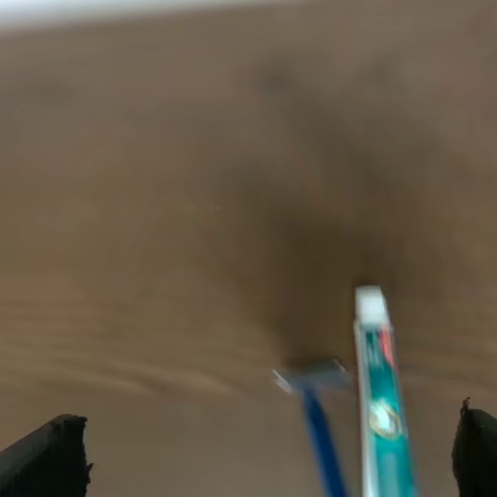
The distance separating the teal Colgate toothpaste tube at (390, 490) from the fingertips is 20.1 cm.
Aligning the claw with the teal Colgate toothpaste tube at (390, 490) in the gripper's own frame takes 7.2 cm to the right and 15.1 cm down.
